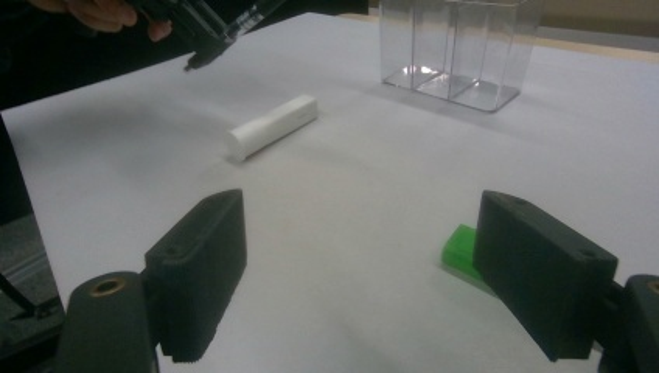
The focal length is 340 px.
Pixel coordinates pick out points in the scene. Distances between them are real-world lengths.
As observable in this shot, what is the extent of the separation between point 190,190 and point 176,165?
42mm

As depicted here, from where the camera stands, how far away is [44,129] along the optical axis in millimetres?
363

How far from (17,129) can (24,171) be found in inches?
4.19

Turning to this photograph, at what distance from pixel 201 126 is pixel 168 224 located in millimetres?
134

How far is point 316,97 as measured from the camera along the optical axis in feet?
1.17

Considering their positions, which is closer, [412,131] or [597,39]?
[412,131]

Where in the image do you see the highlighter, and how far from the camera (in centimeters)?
(460,247), 17.3 centimeters

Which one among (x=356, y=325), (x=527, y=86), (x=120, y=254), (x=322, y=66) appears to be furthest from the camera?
(x=322, y=66)

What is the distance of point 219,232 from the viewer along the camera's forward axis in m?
0.08

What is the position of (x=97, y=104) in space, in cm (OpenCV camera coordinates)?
(-27.6, -9.9, 40.0)

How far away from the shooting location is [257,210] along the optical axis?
232 mm

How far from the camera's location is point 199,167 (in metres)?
0.28

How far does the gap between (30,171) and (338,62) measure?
337 millimetres

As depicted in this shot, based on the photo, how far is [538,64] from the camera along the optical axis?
357 millimetres

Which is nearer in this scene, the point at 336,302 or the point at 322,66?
the point at 336,302

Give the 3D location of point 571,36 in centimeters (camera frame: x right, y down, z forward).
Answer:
(102.3, -63.7, 140.7)

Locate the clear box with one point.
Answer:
(454, 47)

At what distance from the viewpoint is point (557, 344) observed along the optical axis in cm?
7.1

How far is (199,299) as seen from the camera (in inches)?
2.68
